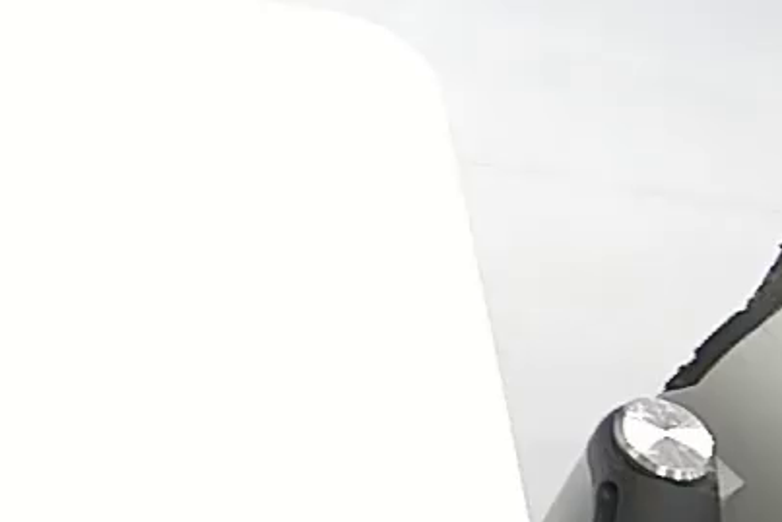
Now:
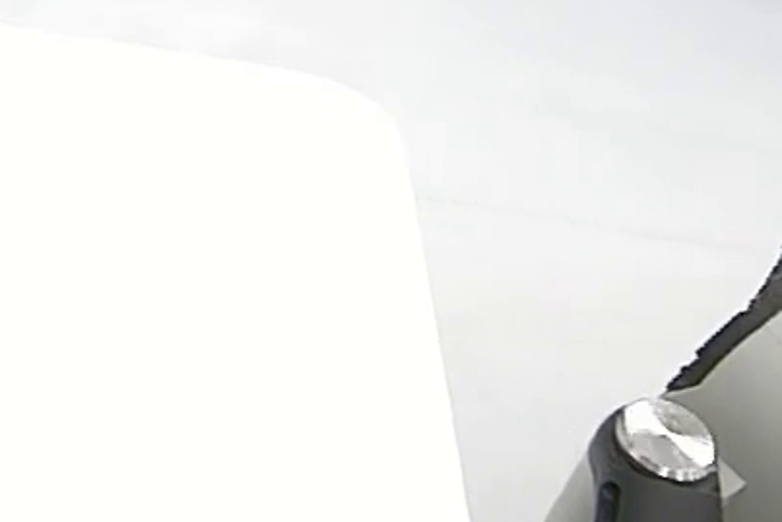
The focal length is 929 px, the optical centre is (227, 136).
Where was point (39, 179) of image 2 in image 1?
[64, 120]
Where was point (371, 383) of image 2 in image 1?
[414, 327]
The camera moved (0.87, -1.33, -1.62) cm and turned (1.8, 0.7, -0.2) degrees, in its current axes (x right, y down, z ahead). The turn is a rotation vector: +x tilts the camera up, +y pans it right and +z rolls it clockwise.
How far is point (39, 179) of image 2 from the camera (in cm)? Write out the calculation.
In image 1: (64, 120)
Lens distortion: small
Without the rotation = (64, 120) rotated by (-1.8, -0.7, 0.2) degrees = (52, 149)
Parallax in y = 149 - 179 = -30 px
Pixels from centre = 149 - 136 = 13 px
Depth = (focal length · move down - pixels from centre · move ahead) / parallax = (929 · (-1.33) - 13 · (-1.62)) / (-30) = (-1235.57 - (-21.06)) / (-30) = -1214.51 / (-30) = 40.5 cm
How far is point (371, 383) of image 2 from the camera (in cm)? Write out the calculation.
In image 1: (414, 327)
Lens distortion: small
Without the rotation = (414, 327) rotated by (-1.8, -0.7, 0.2) degrees = (403, 358)
Parallax in x = 403 - 371 = 32 px
Pixels from centre = 403 - 227 = 176 px
Depth = (focal length · move right - pixels from centre · move ahead) / parallax = (929 · 0.87 - 176 · (-1.62)) / 32 = (808.23 - (-285.12)) / 32 = 1093.35 / 32 = 34.2 cm
